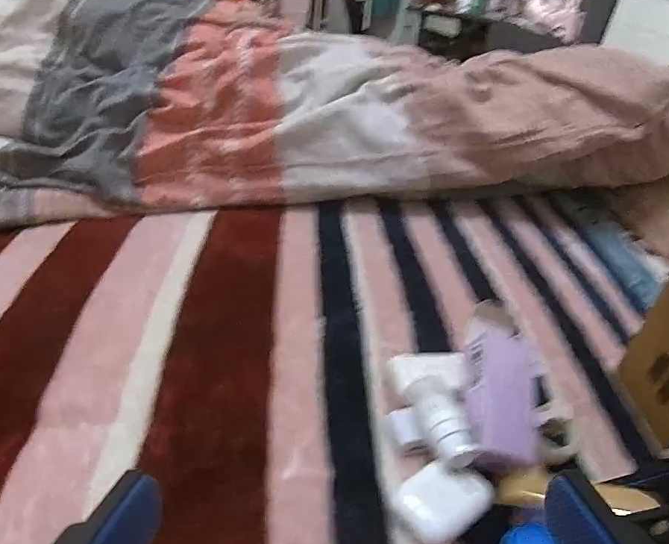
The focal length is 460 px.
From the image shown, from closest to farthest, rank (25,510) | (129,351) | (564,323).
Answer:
(25,510) → (129,351) → (564,323)

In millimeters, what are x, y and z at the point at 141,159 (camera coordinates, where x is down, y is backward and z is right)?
(-125, -449, -205)

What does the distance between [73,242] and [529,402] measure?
41.3 cm

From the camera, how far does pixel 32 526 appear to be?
16.8cm

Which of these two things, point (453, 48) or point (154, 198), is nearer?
point (154, 198)

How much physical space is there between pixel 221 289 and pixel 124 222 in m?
0.162

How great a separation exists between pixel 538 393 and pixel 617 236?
403 mm

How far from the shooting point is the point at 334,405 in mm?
271

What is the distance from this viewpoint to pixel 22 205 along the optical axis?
0.403 metres

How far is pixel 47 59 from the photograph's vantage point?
465mm

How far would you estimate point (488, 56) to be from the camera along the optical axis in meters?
0.828

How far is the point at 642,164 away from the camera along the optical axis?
0.559 meters

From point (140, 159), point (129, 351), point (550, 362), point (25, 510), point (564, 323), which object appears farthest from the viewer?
point (140, 159)

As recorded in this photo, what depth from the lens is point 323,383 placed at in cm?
28.5

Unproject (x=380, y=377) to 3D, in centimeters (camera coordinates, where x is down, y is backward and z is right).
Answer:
(6.9, -29.7, 3.1)

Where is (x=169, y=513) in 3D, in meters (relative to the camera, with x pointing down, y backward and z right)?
(0.116, -0.193, -0.084)

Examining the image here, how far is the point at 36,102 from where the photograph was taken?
0.447 m

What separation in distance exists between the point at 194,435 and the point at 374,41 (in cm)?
71.3

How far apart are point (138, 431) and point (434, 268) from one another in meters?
0.299

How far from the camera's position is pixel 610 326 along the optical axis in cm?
38.3

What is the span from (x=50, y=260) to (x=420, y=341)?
0.333 meters

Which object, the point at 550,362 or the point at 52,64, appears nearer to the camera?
the point at 550,362

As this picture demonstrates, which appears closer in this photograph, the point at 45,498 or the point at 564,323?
the point at 45,498
